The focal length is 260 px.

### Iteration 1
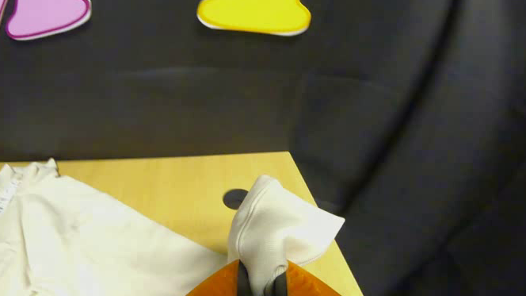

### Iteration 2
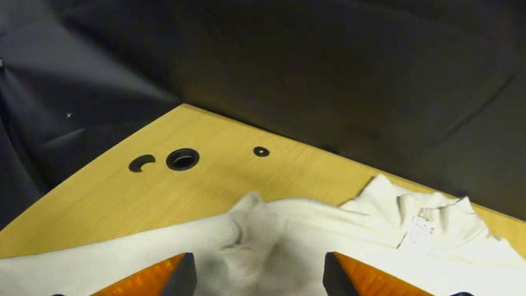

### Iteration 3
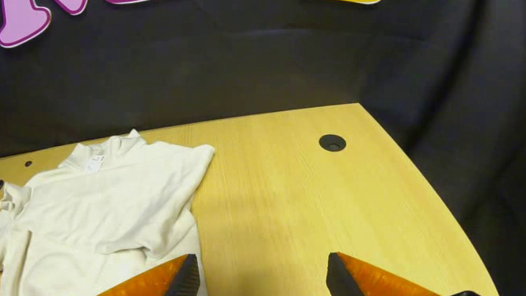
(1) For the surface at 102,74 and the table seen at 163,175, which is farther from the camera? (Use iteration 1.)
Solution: the table seen at 163,175
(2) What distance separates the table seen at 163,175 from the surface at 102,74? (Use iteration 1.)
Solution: roughly 251 millimetres
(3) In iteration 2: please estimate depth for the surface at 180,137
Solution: roughly 444 millimetres
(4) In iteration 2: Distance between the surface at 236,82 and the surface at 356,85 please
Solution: roughly 172 millimetres
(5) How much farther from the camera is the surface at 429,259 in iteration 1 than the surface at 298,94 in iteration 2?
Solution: 190 millimetres
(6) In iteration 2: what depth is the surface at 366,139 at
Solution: roughly 329 millimetres
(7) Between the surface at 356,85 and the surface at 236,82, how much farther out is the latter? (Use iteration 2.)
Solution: roughly 94 millimetres
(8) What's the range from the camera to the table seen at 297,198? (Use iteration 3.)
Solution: roughly 403 millimetres
